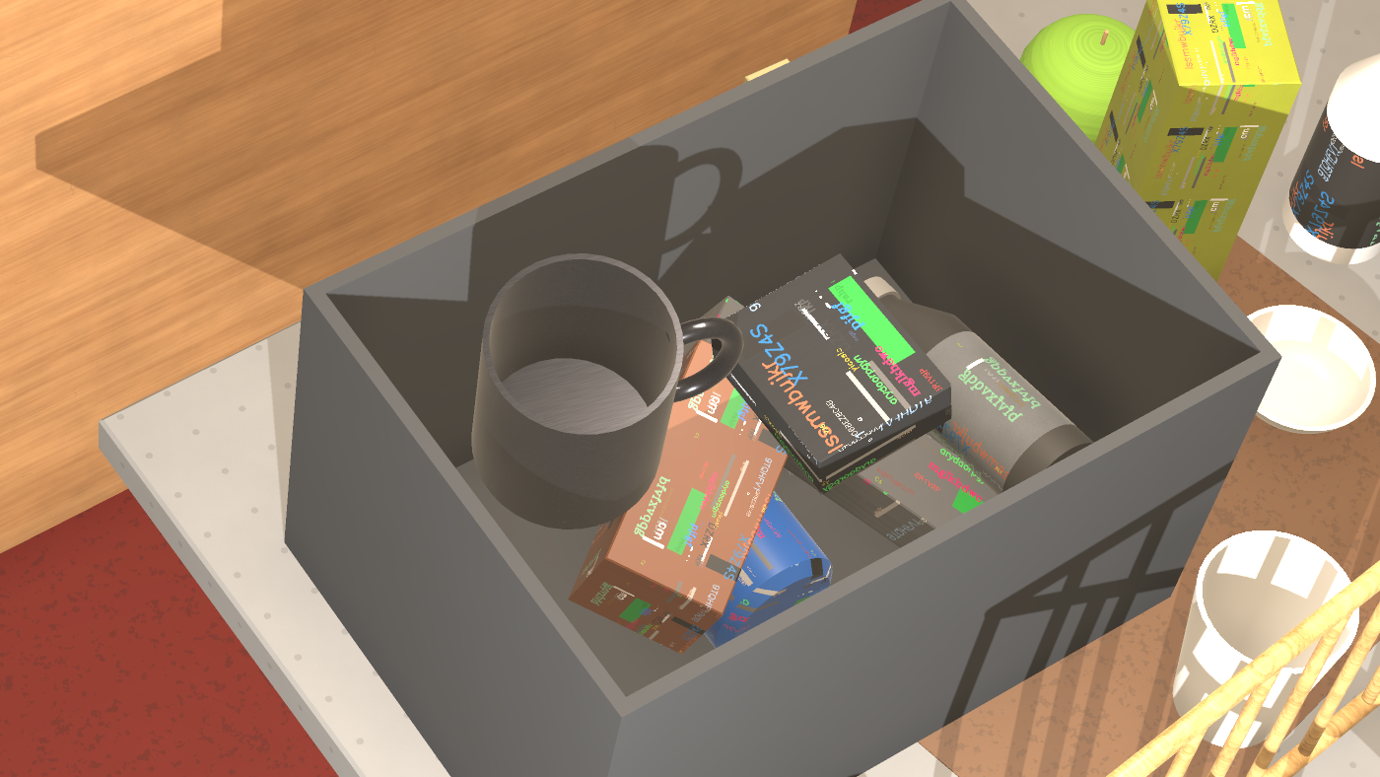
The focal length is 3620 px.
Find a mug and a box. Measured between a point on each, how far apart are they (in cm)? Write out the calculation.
Mug: pixel (583, 375), depth ≈ 173.3 cm
Box: pixel (1201, 114), depth ≈ 186.9 cm
Difference across the image ≈ 34.3 cm
Depth difference = 186.9 − 173.3 = 13.6 cm
Total distance = √(difference across the image² + depth difference²) = √(34.3² + 13.6²) = 36.9 cm
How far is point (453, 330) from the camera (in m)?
1.755
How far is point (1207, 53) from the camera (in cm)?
186.0
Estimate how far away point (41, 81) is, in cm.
213.0
